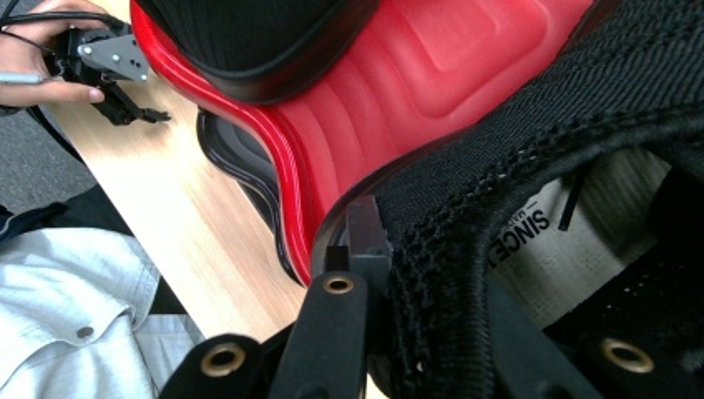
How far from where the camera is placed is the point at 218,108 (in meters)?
0.223

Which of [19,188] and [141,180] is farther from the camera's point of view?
[19,188]

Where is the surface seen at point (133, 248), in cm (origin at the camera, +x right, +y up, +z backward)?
(-31.0, -7.0, -51.1)

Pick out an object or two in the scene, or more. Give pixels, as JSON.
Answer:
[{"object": "mesh", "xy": [464, 275]}]

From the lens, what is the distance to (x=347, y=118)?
0.213 meters

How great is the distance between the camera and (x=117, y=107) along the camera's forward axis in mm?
418

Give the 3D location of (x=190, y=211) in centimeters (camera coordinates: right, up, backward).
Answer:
(-22.3, -1.8, -49.8)

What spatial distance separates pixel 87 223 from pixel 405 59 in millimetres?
547

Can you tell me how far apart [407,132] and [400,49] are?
1.79 inches

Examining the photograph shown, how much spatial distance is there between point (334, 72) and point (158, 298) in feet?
1.485

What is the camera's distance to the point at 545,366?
2.11 inches

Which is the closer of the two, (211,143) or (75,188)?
(211,143)

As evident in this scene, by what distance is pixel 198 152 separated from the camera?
51.2 centimetres

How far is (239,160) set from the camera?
0.419m

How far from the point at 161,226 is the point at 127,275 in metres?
0.087

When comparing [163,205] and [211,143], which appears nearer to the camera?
[211,143]

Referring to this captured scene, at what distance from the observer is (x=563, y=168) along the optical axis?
0.078 metres

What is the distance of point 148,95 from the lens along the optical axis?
1.667ft
